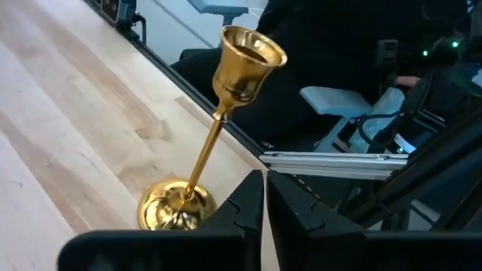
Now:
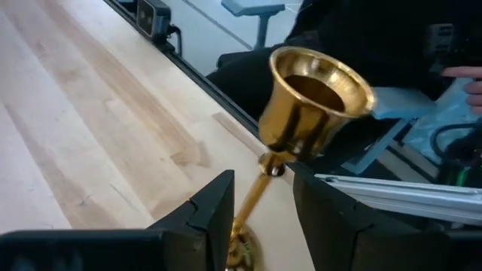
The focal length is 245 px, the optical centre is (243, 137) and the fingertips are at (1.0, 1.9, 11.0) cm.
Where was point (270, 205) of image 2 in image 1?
[223, 173]
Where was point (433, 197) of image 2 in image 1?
[351, 162]
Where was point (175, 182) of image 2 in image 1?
[139, 152]
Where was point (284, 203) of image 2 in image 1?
[235, 172]
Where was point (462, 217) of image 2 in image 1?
[369, 175]
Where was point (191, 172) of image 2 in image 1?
[154, 144]
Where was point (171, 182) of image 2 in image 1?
[135, 152]
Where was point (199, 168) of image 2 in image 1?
[161, 142]
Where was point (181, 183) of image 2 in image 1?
[144, 153]
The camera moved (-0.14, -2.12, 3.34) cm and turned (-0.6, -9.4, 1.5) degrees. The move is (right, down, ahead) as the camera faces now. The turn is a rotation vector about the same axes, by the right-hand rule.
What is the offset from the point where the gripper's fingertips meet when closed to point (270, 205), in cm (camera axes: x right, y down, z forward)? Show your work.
In image 1: (223, 173)
Lens distortion: small
With the camera's turn undone = (223, 173) rotated by (0.6, 9.4, -1.5) degrees = (264, 170)
Shift in y = 170 - 205 = -35 px
Pixels from centre = 170 - 137 = 33 px
Depth = (focal length * move down - pixels from centre * move ahead) / shift = (245 * (-2.12) - 33 * 3.34) / (-35) = (-519.4 - 110.22) / (-35) = -629.62 / (-35) = 18.0 cm
Right of the camera = (x - centre x) * depth / focal length = (270 - 243) * 18.0 / 245 = 2.0 cm
Down from the camera = (y - centre y) * depth / focal length = (205 - 137) * 18.0 / 245 = 5.0 cm
From the fingertips = (right, down, depth) - fingertips = (2.0, 5.0, 18.0) - (1.0, 1.9, 11.0) = (1.0, 3.1, 7.0) cm
If I closed now, would that point be between the fingertips? no
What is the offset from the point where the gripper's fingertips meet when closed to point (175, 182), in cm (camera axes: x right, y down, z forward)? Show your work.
In image 1: (139, 152)
Lens distortion: small
With the camera's turn undone = (139, 152) rotated by (0.6, 9.4, -1.5) degrees = (184, 151)
Shift in y = 151 - 182 = -31 px
Pixels from centre = 151 - 137 = 14 px
Depth = (focal length * move down - pixels from centre * move ahead) / shift = (245 * (-2.12) - 14 * 3.34) / (-31) = (-519.4 - 46.76) / (-31) = -566.16 / (-31) = 18.3 cm
Right of the camera = (x - centre x) * depth / focal length = (175 - 243) * 18.3 / 245 = -5.1 cm
Down from the camera = (y - centre y) * depth / focal length = (182 - 137) * 18.3 / 245 = 3.4 cm
From the fingertips = (right, down, depth) - fingertips = (-5.1, 3.4, 18.3) - (1.0, 1.9, 11.0) = (-6.1, 1.5, 7.3) cm
If I closed now, would that point be between the fingertips? no
